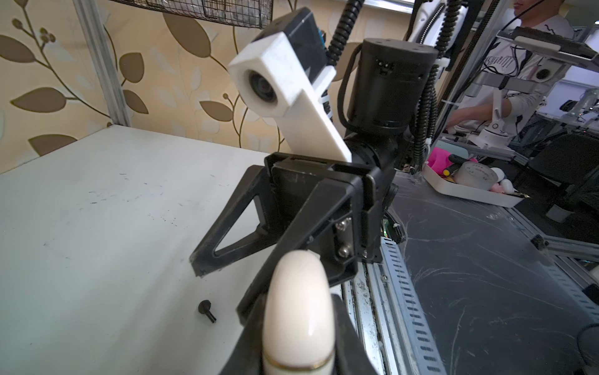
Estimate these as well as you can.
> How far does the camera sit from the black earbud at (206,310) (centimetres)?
28.6 cm, roughly.
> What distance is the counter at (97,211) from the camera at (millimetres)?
Roughly 396 mm from the viewpoint.
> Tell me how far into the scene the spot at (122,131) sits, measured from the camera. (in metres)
Maybe 0.647 m.
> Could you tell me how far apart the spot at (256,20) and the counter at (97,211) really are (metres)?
Just about 0.472 m.
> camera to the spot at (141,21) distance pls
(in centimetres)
Looks like 58.1 cm.
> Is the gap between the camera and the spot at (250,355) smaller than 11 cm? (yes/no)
Yes
